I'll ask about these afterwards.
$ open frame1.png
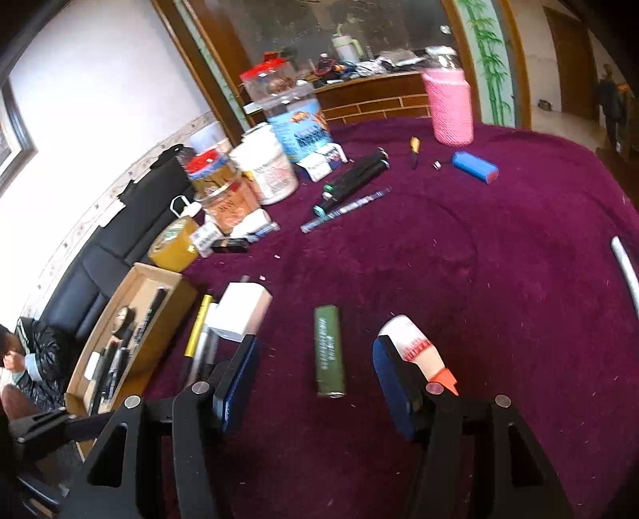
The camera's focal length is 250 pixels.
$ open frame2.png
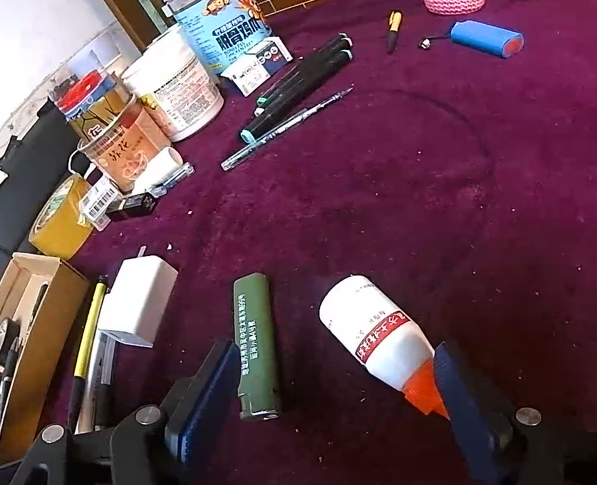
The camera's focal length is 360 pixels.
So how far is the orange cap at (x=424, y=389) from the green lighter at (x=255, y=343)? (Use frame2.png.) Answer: 8.5 centimetres.
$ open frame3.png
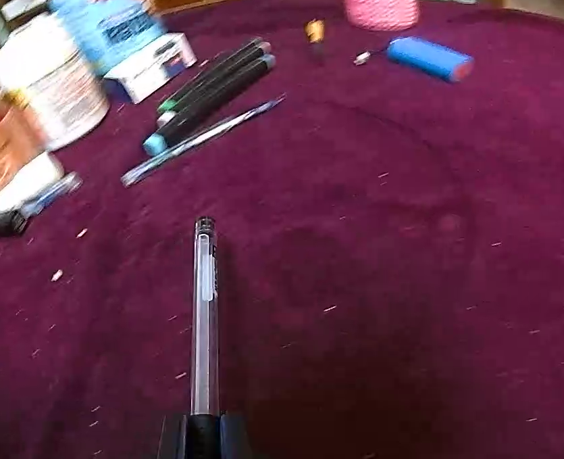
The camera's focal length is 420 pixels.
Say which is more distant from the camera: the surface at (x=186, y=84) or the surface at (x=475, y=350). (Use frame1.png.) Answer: The surface at (x=186, y=84).
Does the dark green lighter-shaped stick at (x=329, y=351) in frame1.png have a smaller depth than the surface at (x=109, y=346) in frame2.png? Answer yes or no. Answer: Yes.
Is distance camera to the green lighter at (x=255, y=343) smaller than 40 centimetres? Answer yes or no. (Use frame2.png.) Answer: Yes.
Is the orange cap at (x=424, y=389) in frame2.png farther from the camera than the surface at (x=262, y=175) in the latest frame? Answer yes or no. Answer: No.
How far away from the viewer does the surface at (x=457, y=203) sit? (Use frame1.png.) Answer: 25.4 centimetres.
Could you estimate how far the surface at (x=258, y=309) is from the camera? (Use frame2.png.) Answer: 18.1 centimetres.
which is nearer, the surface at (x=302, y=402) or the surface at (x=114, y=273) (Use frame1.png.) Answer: The surface at (x=302, y=402).
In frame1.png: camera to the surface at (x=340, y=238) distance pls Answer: 28.2 centimetres.
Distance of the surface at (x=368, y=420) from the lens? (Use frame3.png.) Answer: 13.9 centimetres.
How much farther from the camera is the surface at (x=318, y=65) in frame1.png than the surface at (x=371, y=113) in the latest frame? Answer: 60.5 centimetres.
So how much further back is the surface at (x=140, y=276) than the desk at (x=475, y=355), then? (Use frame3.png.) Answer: 5.6 centimetres.
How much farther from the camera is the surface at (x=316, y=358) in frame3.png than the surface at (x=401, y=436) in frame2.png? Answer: 3.7 centimetres.
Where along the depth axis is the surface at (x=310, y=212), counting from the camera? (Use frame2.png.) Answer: 22.1 centimetres.
